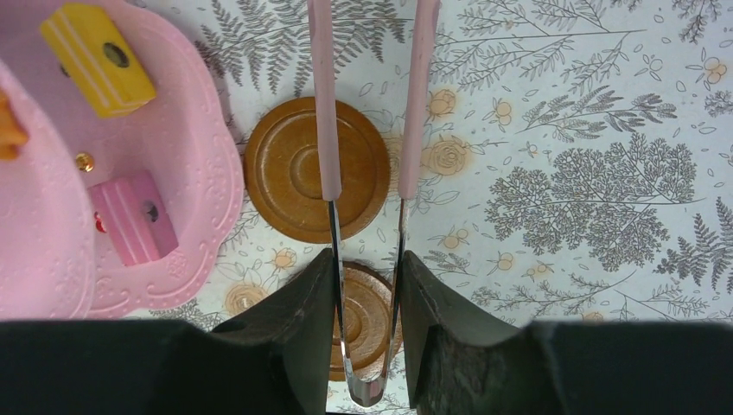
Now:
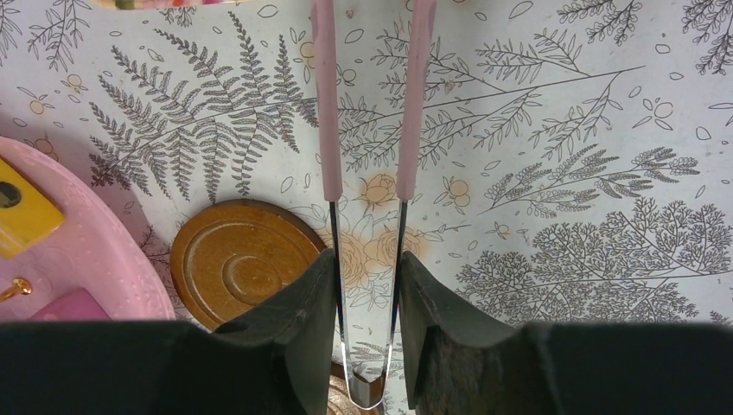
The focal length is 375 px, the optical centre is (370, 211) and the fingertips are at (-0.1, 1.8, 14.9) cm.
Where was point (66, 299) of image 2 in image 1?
[123, 183]
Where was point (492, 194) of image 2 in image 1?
[528, 117]
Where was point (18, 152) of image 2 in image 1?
[140, 22]
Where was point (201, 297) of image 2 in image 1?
[266, 185]
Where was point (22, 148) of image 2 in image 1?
[149, 16]
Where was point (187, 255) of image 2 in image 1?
[262, 143]
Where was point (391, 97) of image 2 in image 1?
[464, 26]
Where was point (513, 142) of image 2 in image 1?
[549, 76]
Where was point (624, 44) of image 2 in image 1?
[634, 11]
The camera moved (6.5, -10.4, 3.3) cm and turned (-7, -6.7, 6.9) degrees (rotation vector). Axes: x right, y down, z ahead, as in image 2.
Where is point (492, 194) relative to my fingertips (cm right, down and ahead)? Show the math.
Same point in image 1: (528, 117)
Lens distortion: small
With the camera's turn undone = (528, 117) rotated by (7, 6.7, -6.9) degrees = (574, 36)
Disparity in y = 36 - 194 = -158 px
Pixels from centre = 36 - 211 = -175 px
Depth = (focal length · move down - pixels from centre · move ahead) / disparity = (375 · (-10.4) - (-175) · 3.3) / (-158) = (-3900 - (-577.5)) / (-158) = -3322.5 / (-158) = 21.0 cm
Right of the camera = (x - centre x) · depth / focal length = (492 - 370) · 21.0 / 375 = 6.8 cm
Down from the camera = (y - centre y) · depth / focal length = (194 - 211) · 21.0 / 375 = -1.0 cm
From the fingertips = (right, down, depth) - fingertips = (6.8, -1.0, 21.0) - (-0.1, 1.8, 14.9) = (6.9, -2.8, 6.1) cm
Between the fingers? no
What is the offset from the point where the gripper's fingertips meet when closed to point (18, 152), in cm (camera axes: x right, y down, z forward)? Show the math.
Same point in image 1: (140, 22)
Lens distortion: small
With the camera's turn undone = (140, 22) rotated by (7, 6.7, -6.9) degrees = (161, 3)
Disparity in y = 3 - 152 = -149 px
Pixels from centre = 3 - 211 = -208 px
Depth = (focal length · move down - pixels from centre · move ahead) / disparity = (375 · (-10.4) - (-208) · 3.3) / (-149) = (-3900 - (-686.4)) / (-149) = -3213.6 / (-149) = 21.6 cm
Right of the camera ≈ -20.5 cm
Down from the camera ≈ -3.4 cm
From the fingertips = (right, down, depth) - fingertips = (-20.5, -3.4, 21.6) - (-0.1, 1.8, 14.9) = (-20.4, -5.2, 6.7) cm
Between the fingers? no
